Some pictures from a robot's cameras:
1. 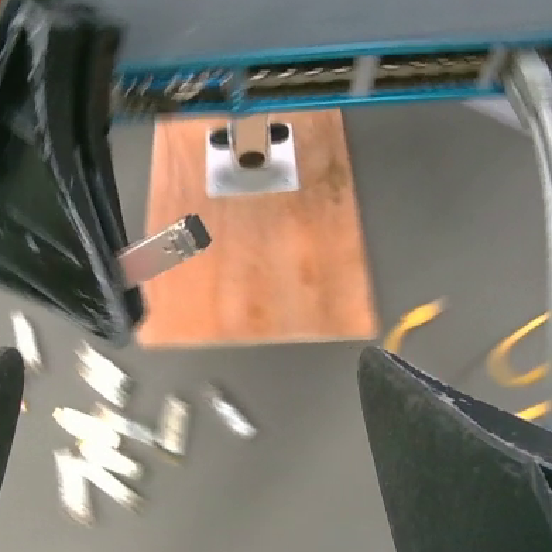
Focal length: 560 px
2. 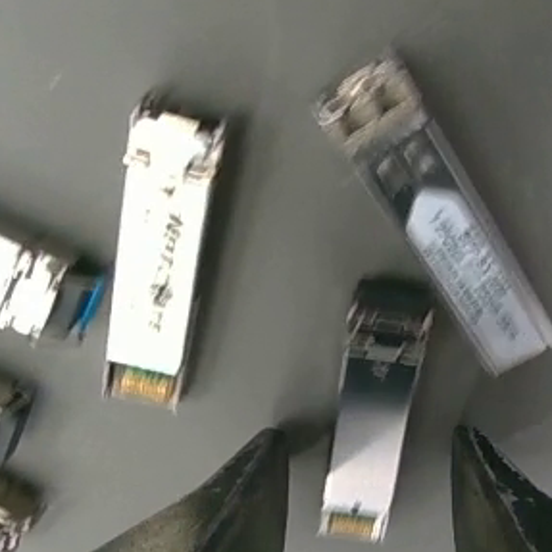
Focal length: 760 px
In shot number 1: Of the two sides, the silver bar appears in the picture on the left.
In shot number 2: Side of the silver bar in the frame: right.
